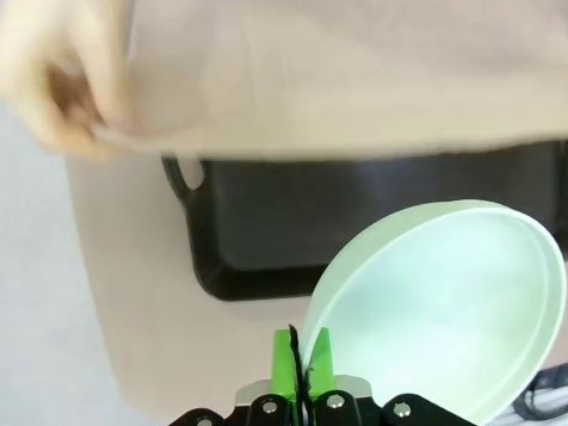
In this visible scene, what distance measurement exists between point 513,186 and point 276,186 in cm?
23.0

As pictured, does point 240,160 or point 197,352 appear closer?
point 240,160

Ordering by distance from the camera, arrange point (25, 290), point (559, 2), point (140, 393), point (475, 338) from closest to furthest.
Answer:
point (475, 338)
point (559, 2)
point (140, 393)
point (25, 290)

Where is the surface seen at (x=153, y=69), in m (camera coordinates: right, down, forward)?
(-0.108, -0.118, 0.334)

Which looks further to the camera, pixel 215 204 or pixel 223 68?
pixel 215 204

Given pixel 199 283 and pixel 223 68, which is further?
pixel 199 283

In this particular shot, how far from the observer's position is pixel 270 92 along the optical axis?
0.341 meters

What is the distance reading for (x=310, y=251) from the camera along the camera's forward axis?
0.391 metres

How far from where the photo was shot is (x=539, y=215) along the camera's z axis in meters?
0.390

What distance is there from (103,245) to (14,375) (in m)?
1.448

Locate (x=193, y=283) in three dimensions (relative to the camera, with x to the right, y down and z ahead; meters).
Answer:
(-0.085, 0.067, 0.400)

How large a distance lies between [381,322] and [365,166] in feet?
0.731

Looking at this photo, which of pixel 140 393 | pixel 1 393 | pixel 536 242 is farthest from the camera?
pixel 1 393

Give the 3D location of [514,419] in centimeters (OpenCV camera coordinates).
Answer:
(41.5, 37.3, 64.1)

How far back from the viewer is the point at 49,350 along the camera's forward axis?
1.344 m

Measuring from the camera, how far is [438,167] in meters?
0.374

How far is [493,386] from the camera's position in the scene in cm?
17.2

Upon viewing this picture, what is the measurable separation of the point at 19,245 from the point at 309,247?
1232 mm

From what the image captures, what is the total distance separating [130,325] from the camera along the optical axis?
41.1 cm

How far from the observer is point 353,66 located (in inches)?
13.35

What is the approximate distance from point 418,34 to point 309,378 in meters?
0.318

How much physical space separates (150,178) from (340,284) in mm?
280

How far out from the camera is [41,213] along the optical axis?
3.985ft
